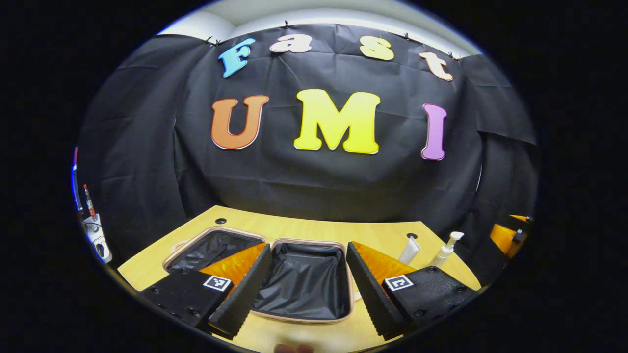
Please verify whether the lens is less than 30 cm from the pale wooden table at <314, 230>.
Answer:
no
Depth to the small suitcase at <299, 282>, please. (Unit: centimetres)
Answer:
Maybe 29.3 cm.
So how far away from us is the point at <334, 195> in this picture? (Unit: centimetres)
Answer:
I'd estimate 62.5 cm.
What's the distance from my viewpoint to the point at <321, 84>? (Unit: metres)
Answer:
Depth: 0.527 m.
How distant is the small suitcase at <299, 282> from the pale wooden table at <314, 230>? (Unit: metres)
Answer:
Roughly 0.287 m.
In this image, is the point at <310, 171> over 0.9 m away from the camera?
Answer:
no
